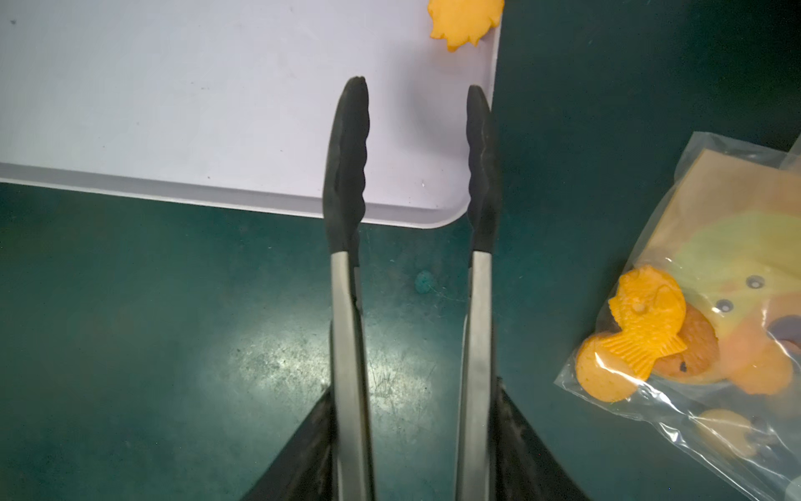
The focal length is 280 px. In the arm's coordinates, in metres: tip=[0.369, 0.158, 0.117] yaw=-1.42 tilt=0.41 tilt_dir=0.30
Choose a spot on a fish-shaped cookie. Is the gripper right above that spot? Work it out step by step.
Fish-shaped cookie: at (645, 321)
Going straight down, the gripper lands at: (421, 313)
Gap right in the picture ≈ 0.135 m
Gap up in the picture ≈ 0.005 m, after correcting for the viewing angle (in raw pixels, the point is below the landing spot)
Picture right, in the arm's axes = (cos(yaw), sin(yaw)) = (cos(-1.42), sin(-1.42)) = (0.150, -0.989)
Picture up, in the arm's axes = (-sin(yaw), cos(yaw)) = (0.989, 0.150)
Move = gap right * picture right + gap up * picture up = 0.135 * (0.150, -0.989) + 0.005 * (0.989, 0.150) = (0.025, -0.133) m
New position = tip + move = (0.369, 0.158) + (0.025, -0.133) = (0.394, 0.025) m
Distance to move = sqrt(0.025^2 + (-0.133)^2) = 0.135 m
Lined up (within 0.02 m)? 0.135 >= 0.02, so no
